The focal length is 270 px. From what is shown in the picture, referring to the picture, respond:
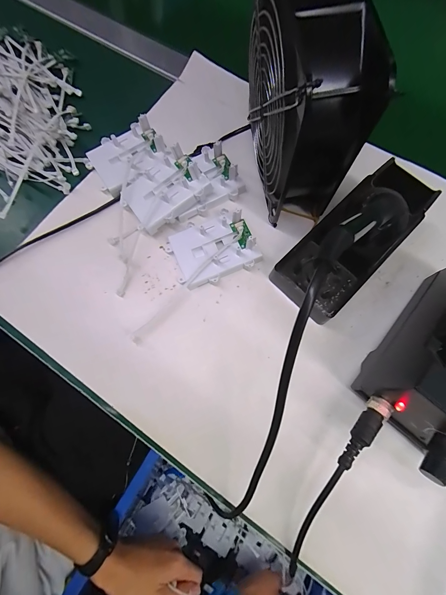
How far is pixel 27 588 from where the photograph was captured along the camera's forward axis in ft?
0.962

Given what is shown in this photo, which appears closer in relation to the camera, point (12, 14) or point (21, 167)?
point (21, 167)

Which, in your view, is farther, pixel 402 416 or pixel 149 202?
pixel 149 202

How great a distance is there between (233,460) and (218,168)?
29.0 centimetres

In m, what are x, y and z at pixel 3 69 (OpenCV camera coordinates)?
(-0.253, -0.263, 0.312)

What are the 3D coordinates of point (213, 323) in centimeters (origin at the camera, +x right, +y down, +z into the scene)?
(-0.9, 2.5, 26.7)

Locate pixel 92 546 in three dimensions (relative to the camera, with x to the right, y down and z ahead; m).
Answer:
(-0.151, 0.288, 0.314)

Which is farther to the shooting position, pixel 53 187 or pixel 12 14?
pixel 12 14

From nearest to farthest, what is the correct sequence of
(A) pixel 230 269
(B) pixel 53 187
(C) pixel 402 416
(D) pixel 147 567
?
(C) pixel 402 416, (A) pixel 230 269, (B) pixel 53 187, (D) pixel 147 567

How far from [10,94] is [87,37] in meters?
0.154

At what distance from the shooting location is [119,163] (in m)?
0.303

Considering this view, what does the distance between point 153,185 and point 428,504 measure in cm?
38.3

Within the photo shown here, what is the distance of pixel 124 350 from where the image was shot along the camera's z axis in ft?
0.852

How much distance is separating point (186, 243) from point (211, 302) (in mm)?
67

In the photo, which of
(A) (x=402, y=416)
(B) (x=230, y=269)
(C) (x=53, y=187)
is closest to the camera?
(A) (x=402, y=416)

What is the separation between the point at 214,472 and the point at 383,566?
15.0cm

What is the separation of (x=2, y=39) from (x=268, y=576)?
3.005 feet

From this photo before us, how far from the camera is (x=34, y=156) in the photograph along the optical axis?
0.301 meters

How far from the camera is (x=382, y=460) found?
23.5 cm

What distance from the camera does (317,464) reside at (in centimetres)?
23.1

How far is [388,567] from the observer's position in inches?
8.48

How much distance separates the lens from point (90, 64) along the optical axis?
1.205ft

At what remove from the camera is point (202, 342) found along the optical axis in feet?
0.868
